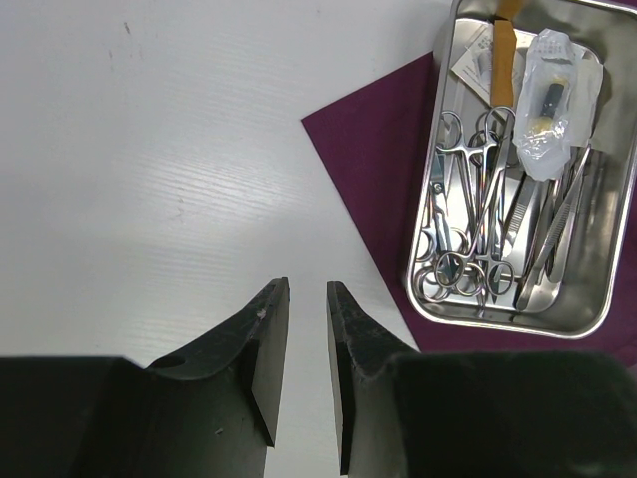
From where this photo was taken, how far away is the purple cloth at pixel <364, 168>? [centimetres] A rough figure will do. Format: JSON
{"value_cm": 30}

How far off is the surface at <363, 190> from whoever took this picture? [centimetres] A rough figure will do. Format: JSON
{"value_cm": 30}

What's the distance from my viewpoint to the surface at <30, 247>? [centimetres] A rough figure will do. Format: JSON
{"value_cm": 28}

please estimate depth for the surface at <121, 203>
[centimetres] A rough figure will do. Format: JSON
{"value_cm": 29}

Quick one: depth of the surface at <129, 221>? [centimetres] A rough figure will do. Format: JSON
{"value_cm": 29}

